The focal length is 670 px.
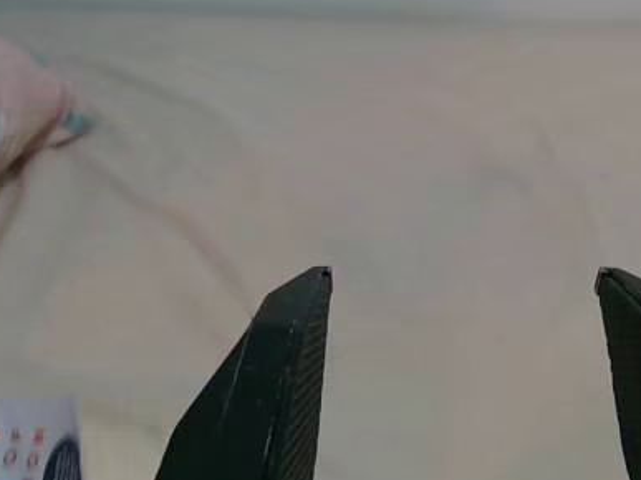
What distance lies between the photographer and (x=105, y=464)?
13.06 inches

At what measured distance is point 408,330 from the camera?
42.7 centimetres

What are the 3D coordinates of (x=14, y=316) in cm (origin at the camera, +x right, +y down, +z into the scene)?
(-19.4, 4.8, 46.0)

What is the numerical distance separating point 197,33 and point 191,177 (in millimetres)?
332

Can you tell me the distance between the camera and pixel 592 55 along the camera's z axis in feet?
2.540

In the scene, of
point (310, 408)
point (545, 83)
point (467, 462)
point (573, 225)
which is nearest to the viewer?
point (310, 408)

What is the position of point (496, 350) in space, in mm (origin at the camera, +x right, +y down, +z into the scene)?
(108, 68, 409)

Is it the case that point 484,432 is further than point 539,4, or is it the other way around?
point 539,4

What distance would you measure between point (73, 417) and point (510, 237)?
31.7 centimetres

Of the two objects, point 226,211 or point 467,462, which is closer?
point 467,462

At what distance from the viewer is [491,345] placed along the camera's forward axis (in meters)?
0.412

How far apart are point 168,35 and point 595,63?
0.519m

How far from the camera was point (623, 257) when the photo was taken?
47.5cm

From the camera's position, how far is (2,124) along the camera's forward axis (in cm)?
55.1

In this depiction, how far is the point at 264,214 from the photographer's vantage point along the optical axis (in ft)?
1.758

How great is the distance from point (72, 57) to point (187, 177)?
318 mm

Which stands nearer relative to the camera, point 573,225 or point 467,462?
point 467,462

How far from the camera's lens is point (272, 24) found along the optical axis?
0.869 m

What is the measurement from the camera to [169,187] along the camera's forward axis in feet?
1.874

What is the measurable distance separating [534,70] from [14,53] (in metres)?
0.529

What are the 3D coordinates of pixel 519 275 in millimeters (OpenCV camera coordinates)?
(140, 25, 465)

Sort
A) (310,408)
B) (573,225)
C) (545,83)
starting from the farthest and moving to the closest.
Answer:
(545,83) > (573,225) > (310,408)

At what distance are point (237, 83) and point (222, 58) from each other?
6.0 cm
